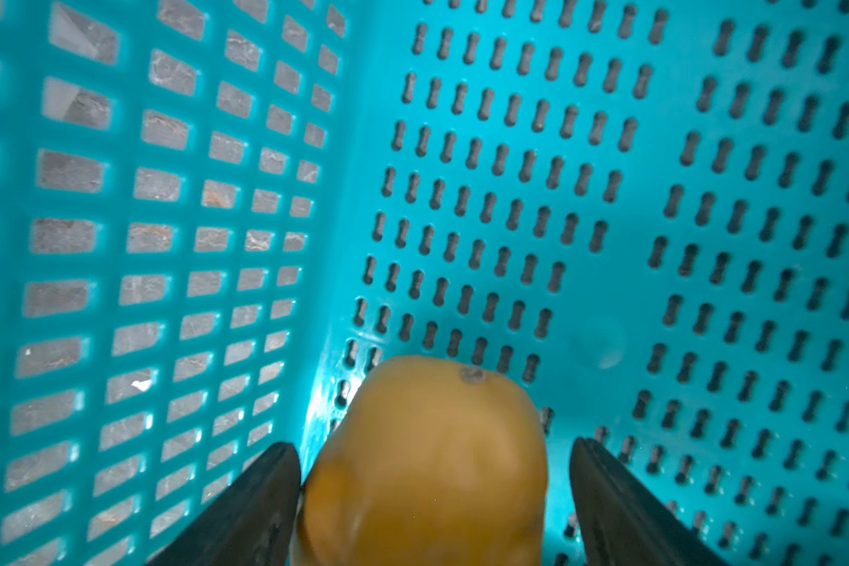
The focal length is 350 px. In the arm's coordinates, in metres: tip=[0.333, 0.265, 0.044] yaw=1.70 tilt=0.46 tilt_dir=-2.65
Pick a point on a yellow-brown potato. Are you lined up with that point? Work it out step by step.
Yellow-brown potato: at (426, 462)
Spot straight below the gripper: (437, 457)
Error right in the picture ≈ 0.000 m
Error up in the picture ≈ 0.009 m
Picture right, in the arm's axes = (cos(yaw), sin(yaw)) = (cos(1.70), sin(1.70)) = (-0.129, 0.992)
Picture up, in the arm's axes = (-sin(yaw), cos(yaw)) = (-0.992, -0.129)
Move = error right * picture right + error up * picture up = 0.000 * (-0.129, 0.992) + 0.009 * (-0.992, -0.129) = (-0.009, -0.001) m
New position = tip + move = (0.333, 0.265) + (-0.009, -0.001) = (0.324, 0.264) m
Length of the move = sqrt((-0.009)^2 + (-0.001)^2) = 0.009 m
Lined up (within 0.02 m)? 0.009 < 0.02, so yes
